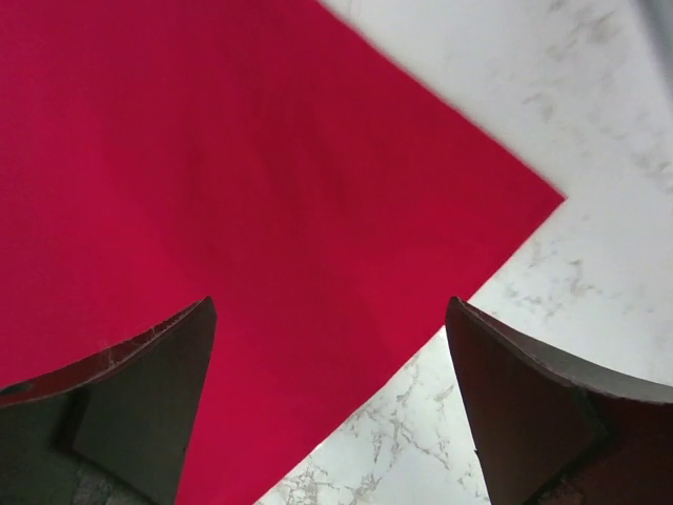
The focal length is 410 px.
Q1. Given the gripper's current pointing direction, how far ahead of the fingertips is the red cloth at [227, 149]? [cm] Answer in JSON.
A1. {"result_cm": 15.2}

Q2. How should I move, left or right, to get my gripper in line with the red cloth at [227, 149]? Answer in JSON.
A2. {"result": "left"}

